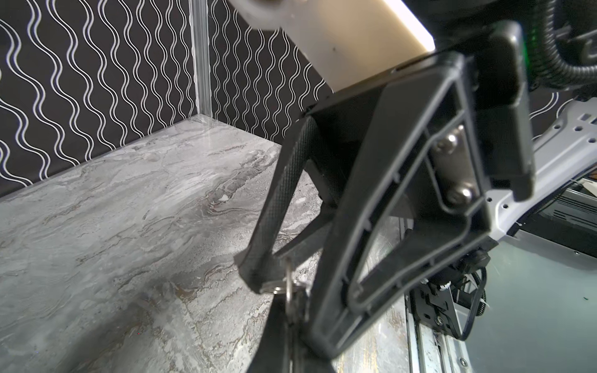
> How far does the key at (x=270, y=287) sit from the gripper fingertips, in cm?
About 1.3 cm from the key at (x=270, y=287).
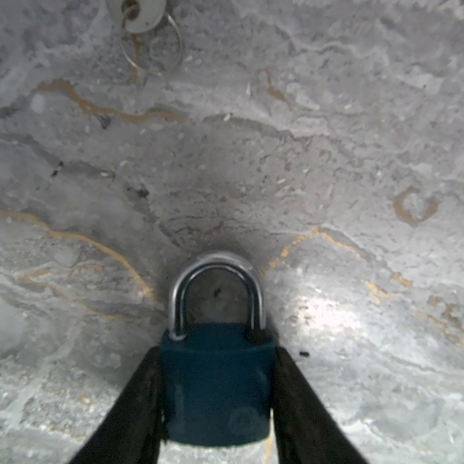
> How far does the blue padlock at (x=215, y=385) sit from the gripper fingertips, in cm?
About 1.3 cm from the blue padlock at (x=215, y=385).
